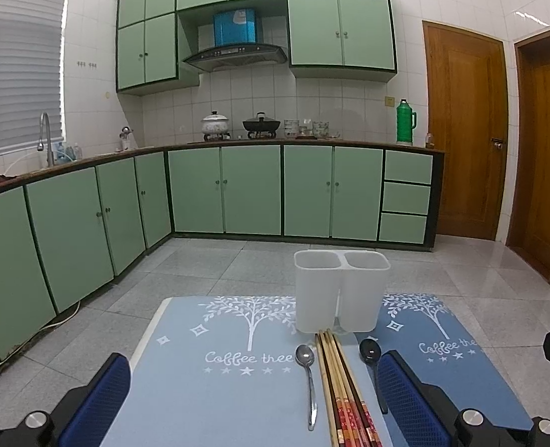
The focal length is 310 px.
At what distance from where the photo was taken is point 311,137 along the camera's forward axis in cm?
221.6

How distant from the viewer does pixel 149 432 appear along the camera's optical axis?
0.275m

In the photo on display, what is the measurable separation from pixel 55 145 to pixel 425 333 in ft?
7.517

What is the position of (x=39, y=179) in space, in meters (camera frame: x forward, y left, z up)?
(1.112, 1.083, 0.248)

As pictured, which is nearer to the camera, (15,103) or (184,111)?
(15,103)

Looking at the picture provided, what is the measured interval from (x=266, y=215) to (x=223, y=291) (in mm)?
841

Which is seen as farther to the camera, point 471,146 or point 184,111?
point 184,111

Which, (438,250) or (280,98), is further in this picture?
(280,98)

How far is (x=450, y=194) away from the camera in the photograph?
2.502 metres

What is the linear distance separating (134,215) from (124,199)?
0.522ft

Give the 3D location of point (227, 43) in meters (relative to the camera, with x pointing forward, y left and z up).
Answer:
(2.199, 0.354, 1.499)

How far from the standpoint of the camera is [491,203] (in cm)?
243.1

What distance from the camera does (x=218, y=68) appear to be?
2.499 m

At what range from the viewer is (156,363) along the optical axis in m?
0.396

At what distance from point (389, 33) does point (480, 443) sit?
2450 millimetres

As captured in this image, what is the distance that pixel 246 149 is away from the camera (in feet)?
7.215

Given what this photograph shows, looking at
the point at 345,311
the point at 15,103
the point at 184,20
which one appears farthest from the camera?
the point at 184,20

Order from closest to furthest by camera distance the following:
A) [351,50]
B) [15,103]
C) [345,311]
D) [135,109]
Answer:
[345,311] < [15,103] < [351,50] < [135,109]

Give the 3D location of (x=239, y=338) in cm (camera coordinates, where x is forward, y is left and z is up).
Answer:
(46.3, 5.6, -18.3)

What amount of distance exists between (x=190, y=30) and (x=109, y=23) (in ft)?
2.474

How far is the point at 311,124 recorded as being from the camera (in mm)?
2240

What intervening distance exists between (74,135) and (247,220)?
1.527m

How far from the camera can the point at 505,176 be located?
2.319 meters
